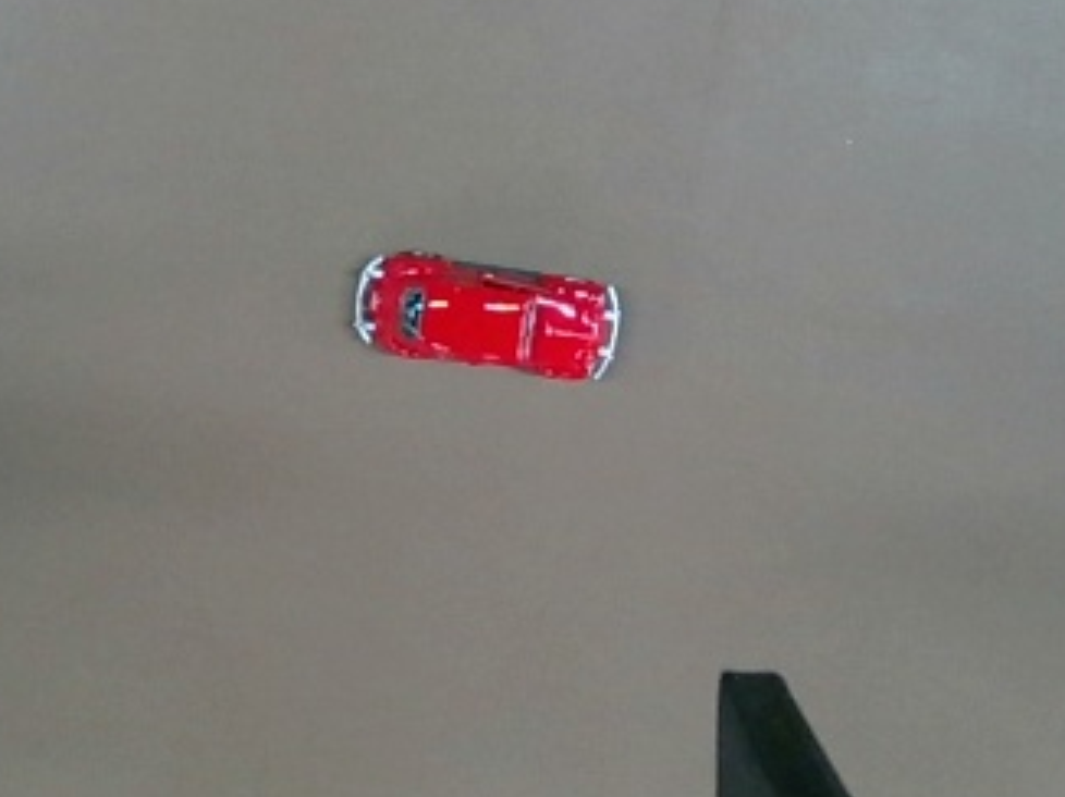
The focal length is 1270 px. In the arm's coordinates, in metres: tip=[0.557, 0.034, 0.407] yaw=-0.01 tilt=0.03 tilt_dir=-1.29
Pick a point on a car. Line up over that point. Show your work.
Car: pixel (426, 308)
Where the gripper would land: (402, 257)
Gap right in the image ≈ 0.010 m
Gap up in the image ≈ -0.020 m
Image right, in the arm's axes = (cos(yaw), sin(yaw)) = (cos(-0.01), sin(-0.01)) = (1.000, -0.010)
Image up, in the arm's axes = (-sin(yaw), cos(yaw)) = (0.010, 1.000)
Move = gap right × image right + gap up × image up = 0.010 × (1.000, -0.010) + (-0.020) × (0.010, 1.000) = (0.010, -0.020) m
Goal = tip + move = (0.557, 0.034) + (0.010, -0.020) = (0.567, 0.014) m
Distance to move = √(0.010² + (-0.020)²) = 0.022 m
Lined up before the move (within 0.02 m)? 0.022 ≥ 0.02, so no
